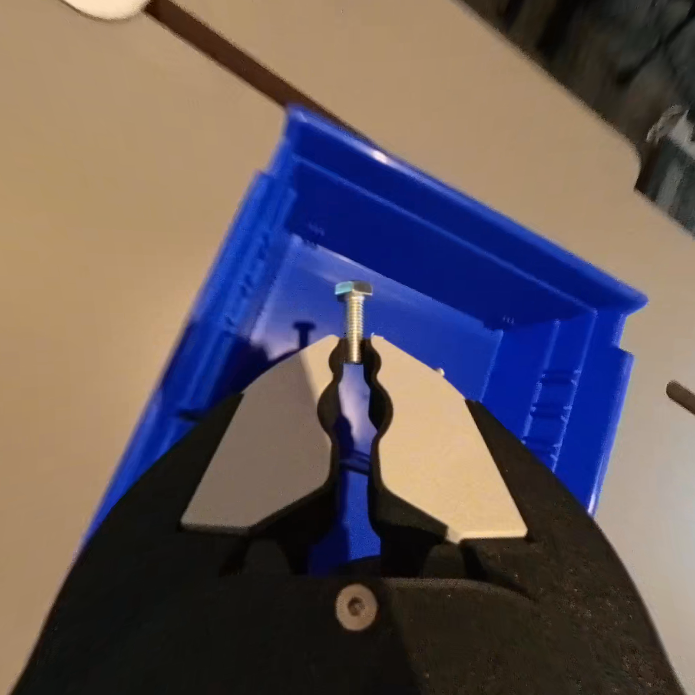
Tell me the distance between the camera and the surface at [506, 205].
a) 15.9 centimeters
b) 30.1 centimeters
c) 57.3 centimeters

b

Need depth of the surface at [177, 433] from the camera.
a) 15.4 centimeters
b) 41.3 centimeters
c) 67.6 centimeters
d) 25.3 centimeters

a

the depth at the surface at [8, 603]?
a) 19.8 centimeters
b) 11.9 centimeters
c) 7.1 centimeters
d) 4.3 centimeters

a

